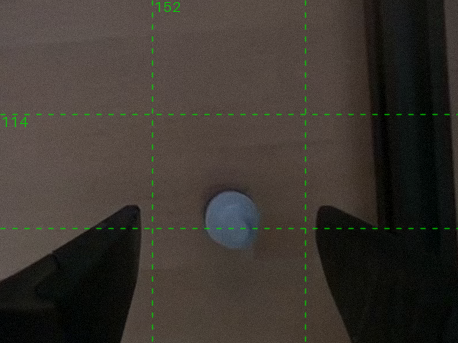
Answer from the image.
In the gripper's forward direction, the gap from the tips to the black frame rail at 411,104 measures 41 mm.
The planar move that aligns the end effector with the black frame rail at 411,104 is 67 mm to the right and 28 mm up.
